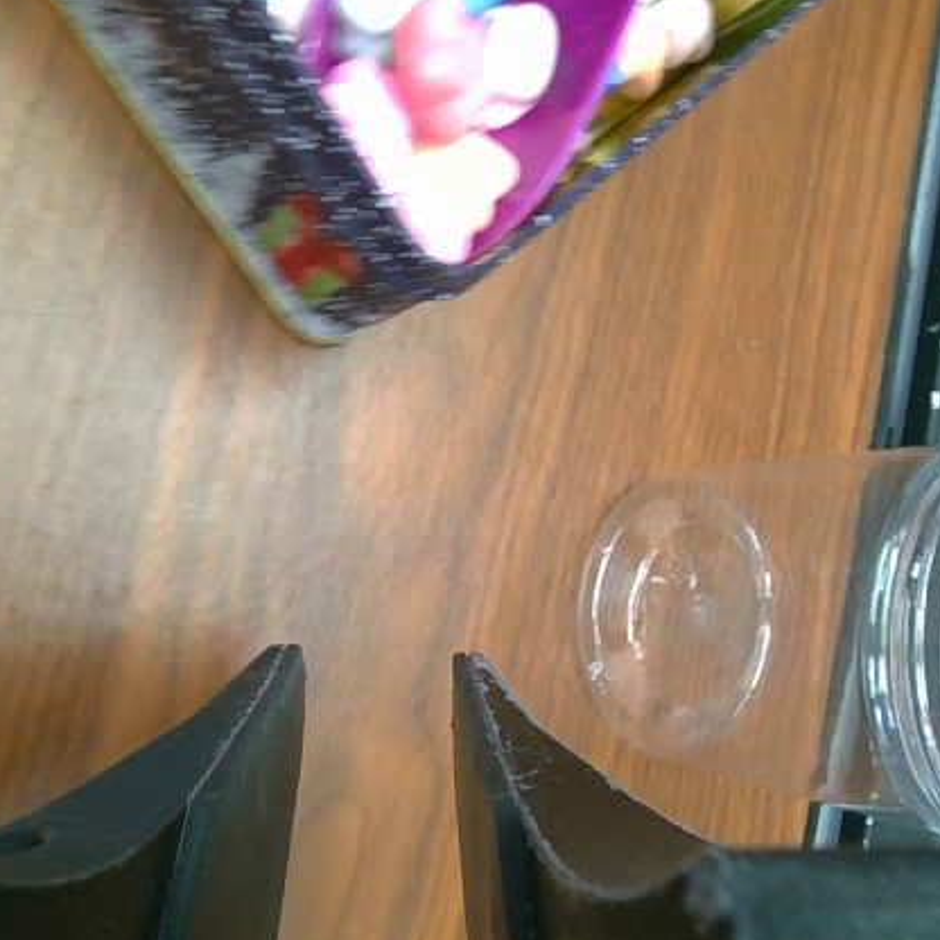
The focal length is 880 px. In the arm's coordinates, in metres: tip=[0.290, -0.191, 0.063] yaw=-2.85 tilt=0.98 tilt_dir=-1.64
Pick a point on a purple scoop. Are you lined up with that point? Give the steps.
Purple scoop: at (534, 143)
Spot straight below the gripper: (271, 645)
Offset right in the image ≈ 0.035 m
Offset up in the image ≈ 0.100 m
Image right, in the arm's axes = (cos(yaw), sin(yaw)) = (cos(-2.85), sin(-2.85)) = (-0.958, -0.287)
Image up, in the arm's axes = (-sin(yaw), cos(yaw)) = (0.287, -0.958)
Move = offset right × image right + offset up × image up = 0.035 × (-0.958, -0.287) + 0.100 × (0.287, -0.958) = (-0.005, -0.106) m
Goal = tip + move = (0.290, -0.191) + (-0.005, -0.106) = (0.285, -0.297) m
Length of the move = √((-0.005)² + (-0.106)²) = 0.106 m
Lined up (within 0.02 m)? 0.106 ≥ 0.02, so no
